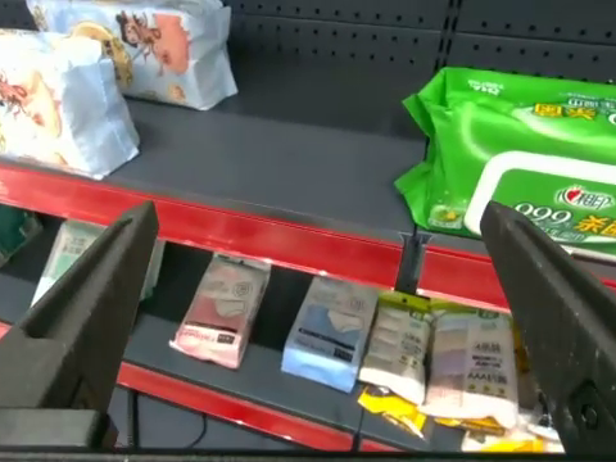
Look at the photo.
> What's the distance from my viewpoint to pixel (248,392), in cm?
About 66 centimeters.
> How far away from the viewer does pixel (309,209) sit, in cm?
Pixel (309,209) sits about 34 centimeters away.
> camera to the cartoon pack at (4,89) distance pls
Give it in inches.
About 13 inches.
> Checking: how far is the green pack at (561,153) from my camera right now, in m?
Somewhere near 0.25 meters.
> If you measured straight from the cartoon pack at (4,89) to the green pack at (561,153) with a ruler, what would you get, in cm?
That's roughly 40 centimeters.
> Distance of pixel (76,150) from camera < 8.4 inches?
Nope.
